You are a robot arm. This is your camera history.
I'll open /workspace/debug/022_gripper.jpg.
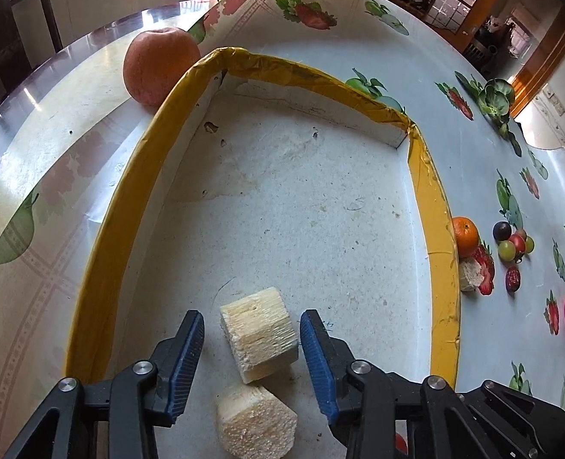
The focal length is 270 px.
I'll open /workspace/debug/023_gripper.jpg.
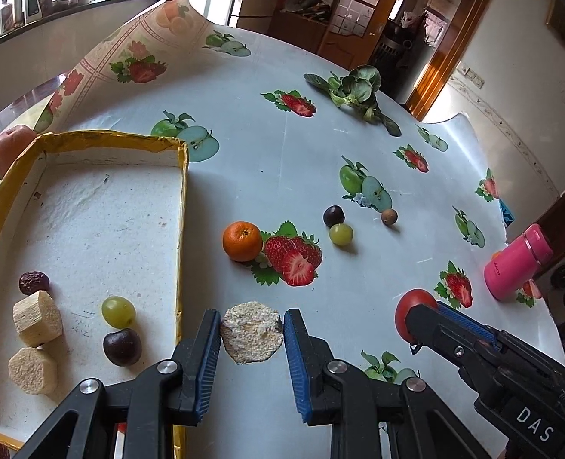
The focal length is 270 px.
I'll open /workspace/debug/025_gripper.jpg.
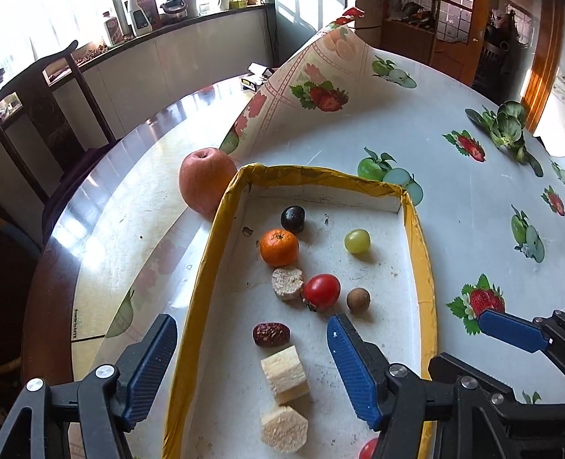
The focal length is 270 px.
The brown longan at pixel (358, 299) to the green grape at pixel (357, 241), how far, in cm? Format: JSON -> {"value_cm": 6.0}
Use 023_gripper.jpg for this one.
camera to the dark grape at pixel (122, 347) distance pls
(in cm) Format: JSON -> {"value_cm": 13.8}
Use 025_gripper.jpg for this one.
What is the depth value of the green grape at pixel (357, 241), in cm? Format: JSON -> {"value_cm": 24.7}
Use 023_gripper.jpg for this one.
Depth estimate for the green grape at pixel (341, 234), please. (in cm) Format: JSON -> {"value_cm": 27.6}
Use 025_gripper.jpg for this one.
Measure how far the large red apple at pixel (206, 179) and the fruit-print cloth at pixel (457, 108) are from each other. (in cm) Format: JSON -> {"value_cm": 47.2}
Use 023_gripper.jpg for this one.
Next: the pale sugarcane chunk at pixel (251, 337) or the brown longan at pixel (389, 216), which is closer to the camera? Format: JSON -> {"value": "pale sugarcane chunk"}
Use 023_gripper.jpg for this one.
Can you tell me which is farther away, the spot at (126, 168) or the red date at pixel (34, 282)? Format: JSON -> {"value": "spot at (126, 168)"}
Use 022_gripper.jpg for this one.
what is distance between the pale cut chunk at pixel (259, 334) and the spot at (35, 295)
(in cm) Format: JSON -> {"value_cm": 12.9}
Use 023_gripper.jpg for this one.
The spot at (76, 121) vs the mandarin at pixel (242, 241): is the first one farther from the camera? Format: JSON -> {"value": true}
